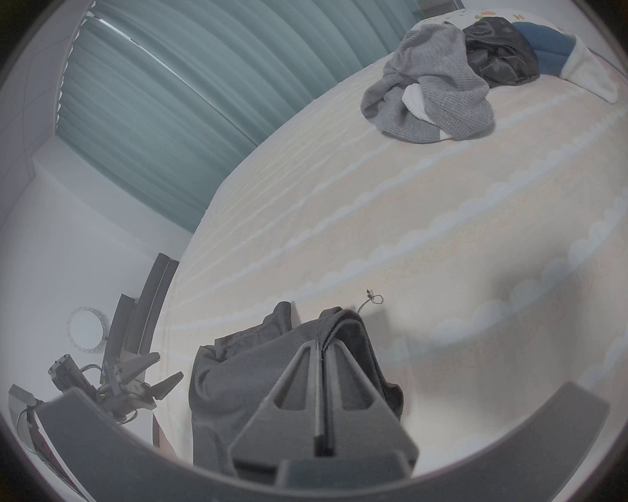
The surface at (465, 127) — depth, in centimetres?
12 cm
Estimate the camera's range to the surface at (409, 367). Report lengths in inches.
4 in
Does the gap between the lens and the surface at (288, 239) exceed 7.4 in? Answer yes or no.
Yes
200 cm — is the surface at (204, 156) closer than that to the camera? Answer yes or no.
Yes
